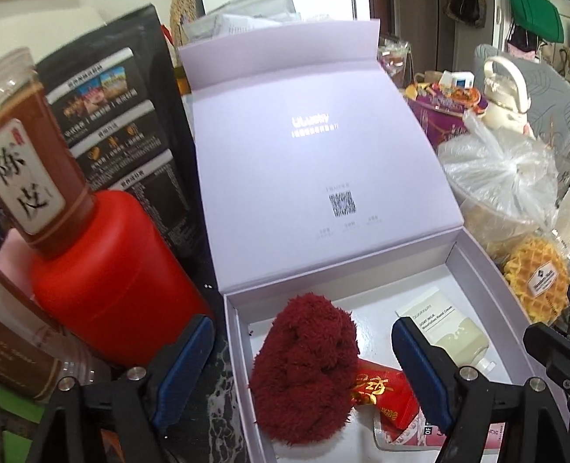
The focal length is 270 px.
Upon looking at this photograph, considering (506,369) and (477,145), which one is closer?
(506,369)

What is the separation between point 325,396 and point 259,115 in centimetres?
24.0

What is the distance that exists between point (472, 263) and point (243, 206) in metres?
0.210

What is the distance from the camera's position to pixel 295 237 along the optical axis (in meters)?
0.206

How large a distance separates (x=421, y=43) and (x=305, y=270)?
3340 millimetres

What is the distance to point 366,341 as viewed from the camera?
0.207 meters

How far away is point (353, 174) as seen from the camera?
0.219 meters

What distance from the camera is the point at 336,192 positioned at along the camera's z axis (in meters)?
0.215

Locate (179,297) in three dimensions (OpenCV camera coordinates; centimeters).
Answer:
(-7.6, 4.7, 17.9)

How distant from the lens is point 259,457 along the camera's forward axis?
0.403ft

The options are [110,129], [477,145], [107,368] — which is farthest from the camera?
[477,145]

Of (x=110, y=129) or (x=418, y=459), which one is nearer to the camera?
(x=418, y=459)

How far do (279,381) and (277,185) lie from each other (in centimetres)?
14.9

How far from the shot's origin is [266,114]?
24.1cm

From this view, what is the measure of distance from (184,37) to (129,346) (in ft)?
1.545

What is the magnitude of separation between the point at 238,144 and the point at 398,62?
0.550 metres

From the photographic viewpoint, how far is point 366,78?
25.4cm

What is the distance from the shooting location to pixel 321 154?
0.226 metres

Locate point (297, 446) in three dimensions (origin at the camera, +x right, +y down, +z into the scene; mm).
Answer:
(7, 160, 154)

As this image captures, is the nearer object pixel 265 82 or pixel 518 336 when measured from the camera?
pixel 518 336

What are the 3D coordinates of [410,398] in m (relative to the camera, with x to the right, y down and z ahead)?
(0.087, 0.116, 0.146)

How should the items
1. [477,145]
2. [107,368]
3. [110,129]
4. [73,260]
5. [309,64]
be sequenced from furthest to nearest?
[309,64] > [477,145] > [110,129] > [107,368] > [73,260]

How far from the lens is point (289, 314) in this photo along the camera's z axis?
18.1cm
